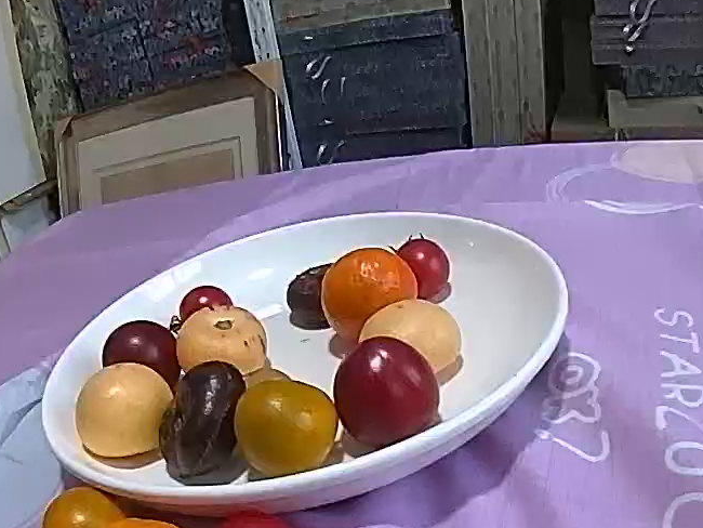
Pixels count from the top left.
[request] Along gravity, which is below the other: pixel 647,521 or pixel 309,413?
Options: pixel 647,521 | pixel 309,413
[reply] pixel 647,521
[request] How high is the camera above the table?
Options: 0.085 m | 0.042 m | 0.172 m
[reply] 0.172 m
